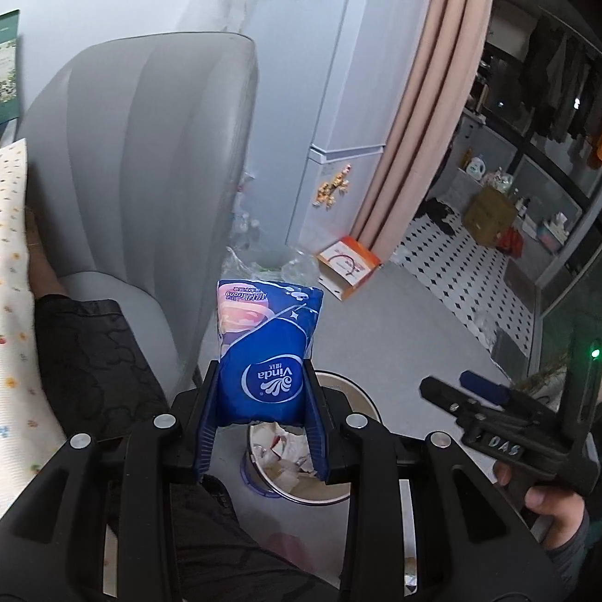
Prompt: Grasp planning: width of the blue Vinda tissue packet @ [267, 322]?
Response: 3.6 cm.

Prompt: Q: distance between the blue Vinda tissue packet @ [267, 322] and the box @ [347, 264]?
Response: 111.5 cm.

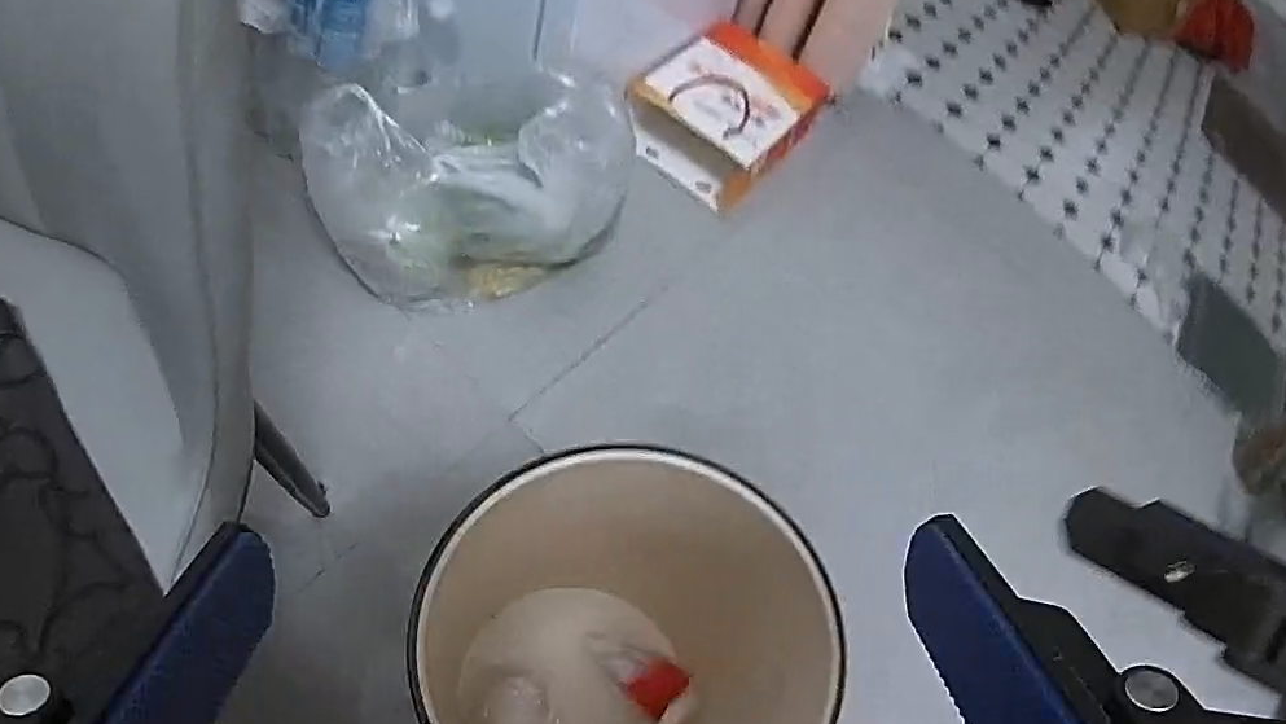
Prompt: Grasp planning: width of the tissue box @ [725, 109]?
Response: 22.8 cm.

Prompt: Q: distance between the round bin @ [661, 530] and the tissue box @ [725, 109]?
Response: 73.4 cm.

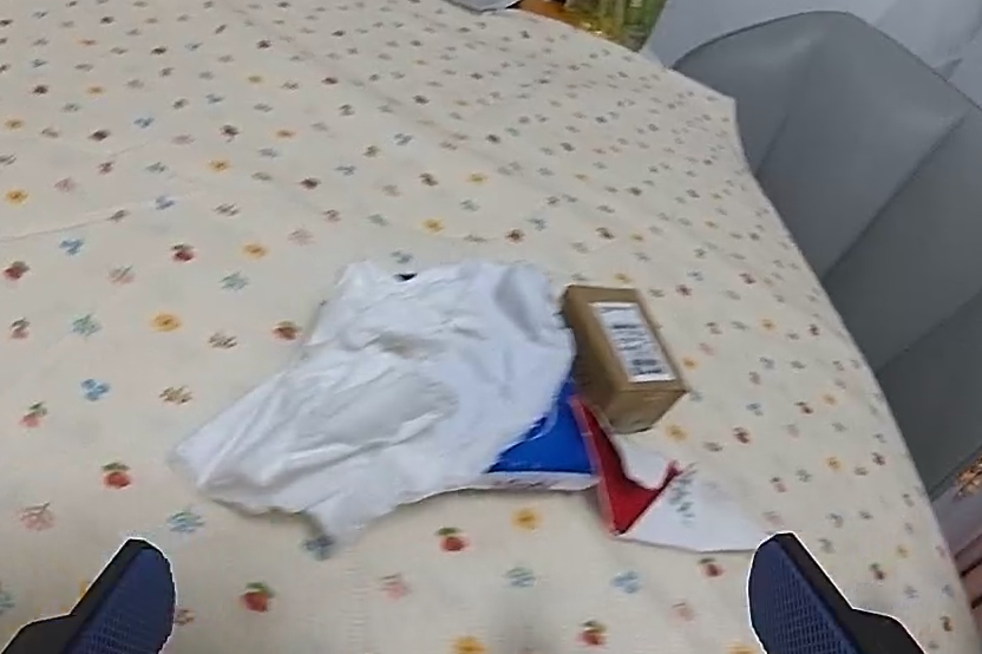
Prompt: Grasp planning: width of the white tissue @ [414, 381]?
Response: 5.8 cm.

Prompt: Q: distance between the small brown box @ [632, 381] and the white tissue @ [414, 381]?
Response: 8.8 cm.

